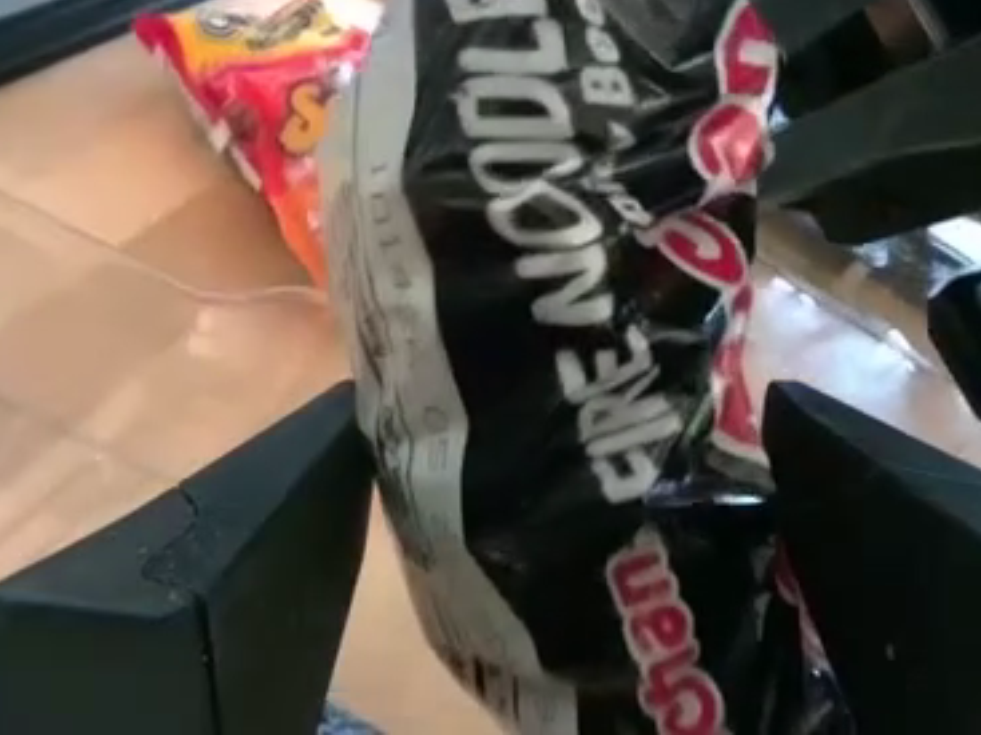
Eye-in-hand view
the black Maruchan packet above/below tool axis (wrist cam):
3.8cm up
